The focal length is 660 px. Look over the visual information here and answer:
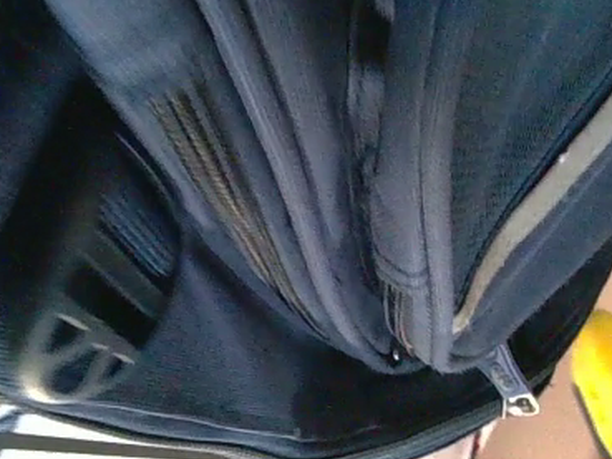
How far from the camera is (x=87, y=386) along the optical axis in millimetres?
92

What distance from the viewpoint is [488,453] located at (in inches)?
27.31

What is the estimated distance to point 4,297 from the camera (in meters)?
0.075

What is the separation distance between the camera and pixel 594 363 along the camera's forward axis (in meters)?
0.263

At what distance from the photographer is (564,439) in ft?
2.236

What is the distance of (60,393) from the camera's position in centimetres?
8.9

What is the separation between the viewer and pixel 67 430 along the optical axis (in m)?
0.152

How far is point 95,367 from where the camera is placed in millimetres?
92

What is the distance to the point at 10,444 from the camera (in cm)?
13.9
